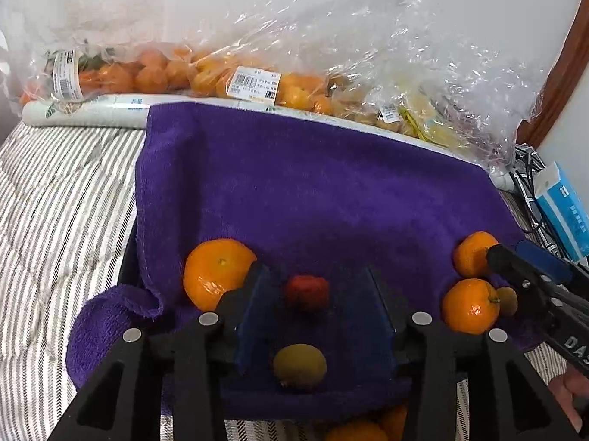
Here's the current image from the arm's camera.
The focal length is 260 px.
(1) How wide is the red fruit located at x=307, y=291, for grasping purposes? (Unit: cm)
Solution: Roughly 2.5 centimeters.
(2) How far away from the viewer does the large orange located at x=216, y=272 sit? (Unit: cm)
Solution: It's roughly 11.6 centimeters from the lens.
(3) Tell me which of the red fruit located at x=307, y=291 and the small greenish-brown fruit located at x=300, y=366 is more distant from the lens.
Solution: The farther one is the red fruit.
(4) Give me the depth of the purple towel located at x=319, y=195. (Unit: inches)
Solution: 8.3 inches, roughly.
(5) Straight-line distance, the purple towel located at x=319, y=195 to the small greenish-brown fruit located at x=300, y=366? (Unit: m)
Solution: About 0.134 meters.
